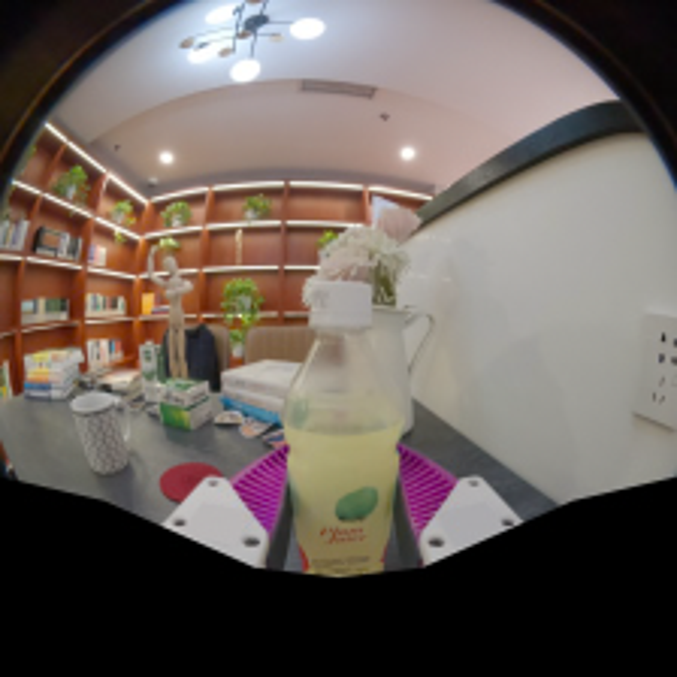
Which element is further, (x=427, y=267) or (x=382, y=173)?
(x=382, y=173)

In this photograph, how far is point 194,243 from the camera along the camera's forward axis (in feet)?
7.556

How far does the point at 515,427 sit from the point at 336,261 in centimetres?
33.3

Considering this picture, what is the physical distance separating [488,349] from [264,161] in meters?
2.562

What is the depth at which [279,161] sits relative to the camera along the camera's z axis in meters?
2.058

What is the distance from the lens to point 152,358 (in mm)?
474

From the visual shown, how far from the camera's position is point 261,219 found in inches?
89.55

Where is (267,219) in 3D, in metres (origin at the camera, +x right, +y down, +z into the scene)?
(-0.709, -1.149, 2.327)

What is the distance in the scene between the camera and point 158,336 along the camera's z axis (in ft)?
7.778

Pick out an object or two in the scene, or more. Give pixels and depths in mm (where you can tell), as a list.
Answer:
- red coaster-like disc [191, 479]: 249 mm
- white wall [545, 303]: 226 mm
- grey counter [46, 439]
- white cup [104, 430]
- plant [358, 267]: 342 mm
- socket [657, 364]

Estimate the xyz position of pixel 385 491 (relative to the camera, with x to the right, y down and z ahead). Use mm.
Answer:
(22, 74, 110)

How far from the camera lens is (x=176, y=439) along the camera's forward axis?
347 mm

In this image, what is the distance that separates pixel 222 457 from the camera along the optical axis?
1.043 feet

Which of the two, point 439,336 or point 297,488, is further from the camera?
point 439,336

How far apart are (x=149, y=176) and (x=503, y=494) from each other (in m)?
3.244

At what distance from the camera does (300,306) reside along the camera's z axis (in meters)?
2.484

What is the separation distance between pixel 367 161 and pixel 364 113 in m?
0.700

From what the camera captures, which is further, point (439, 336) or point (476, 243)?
point (439, 336)
